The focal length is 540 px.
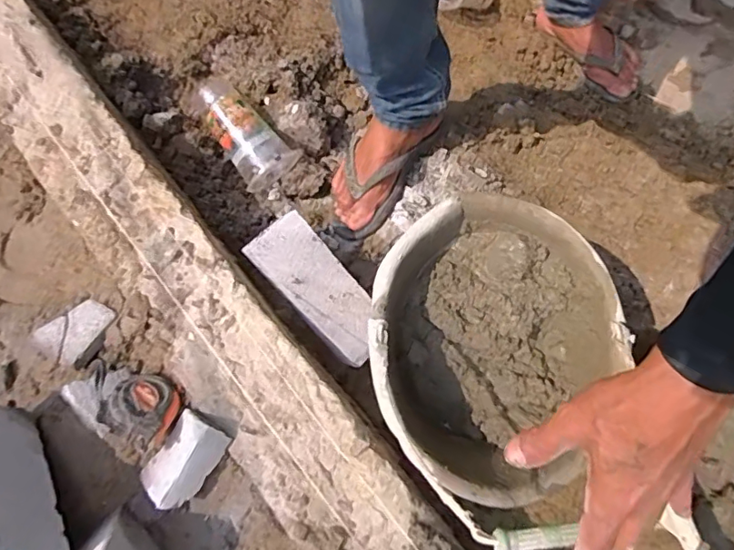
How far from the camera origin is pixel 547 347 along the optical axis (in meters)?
0.628

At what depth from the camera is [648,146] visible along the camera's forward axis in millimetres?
831

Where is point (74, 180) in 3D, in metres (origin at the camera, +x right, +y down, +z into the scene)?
(-0.342, -0.115, 0.656)

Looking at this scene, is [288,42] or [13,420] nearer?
[13,420]

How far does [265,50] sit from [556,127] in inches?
18.56

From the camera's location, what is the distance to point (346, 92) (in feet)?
2.783

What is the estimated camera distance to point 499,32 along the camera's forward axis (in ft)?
3.192

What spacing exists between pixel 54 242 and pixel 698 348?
0.668 meters

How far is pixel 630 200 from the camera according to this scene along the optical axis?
0.785 meters

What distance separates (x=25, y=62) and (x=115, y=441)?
0.484 metres

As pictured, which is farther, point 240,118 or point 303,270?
point 240,118

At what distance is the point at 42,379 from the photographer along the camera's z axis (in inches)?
24.74

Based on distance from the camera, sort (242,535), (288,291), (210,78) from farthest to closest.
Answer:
(210,78) > (288,291) > (242,535)

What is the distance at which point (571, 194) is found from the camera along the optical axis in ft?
2.532

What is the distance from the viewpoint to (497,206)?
56.9 centimetres

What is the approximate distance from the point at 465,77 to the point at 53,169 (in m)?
0.609

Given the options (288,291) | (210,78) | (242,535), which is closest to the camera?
(242,535)

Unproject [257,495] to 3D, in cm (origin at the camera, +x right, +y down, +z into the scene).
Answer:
(-10.7, 22.1, 57.6)

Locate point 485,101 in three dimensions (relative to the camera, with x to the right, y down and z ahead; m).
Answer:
(0.193, -0.282, 0.832)

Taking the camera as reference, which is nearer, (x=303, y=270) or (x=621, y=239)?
(x=303, y=270)

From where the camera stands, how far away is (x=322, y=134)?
2.491 ft

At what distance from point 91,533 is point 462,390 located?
1.295ft

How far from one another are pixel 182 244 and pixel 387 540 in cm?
38.0
